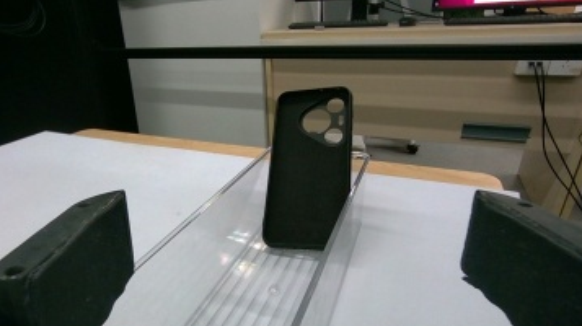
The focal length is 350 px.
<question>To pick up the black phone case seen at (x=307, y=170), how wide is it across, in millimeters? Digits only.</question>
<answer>77</answer>
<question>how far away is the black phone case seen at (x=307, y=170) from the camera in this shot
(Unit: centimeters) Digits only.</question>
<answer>34.0</answer>
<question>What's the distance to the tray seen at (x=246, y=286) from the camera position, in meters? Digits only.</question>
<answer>0.281</answer>
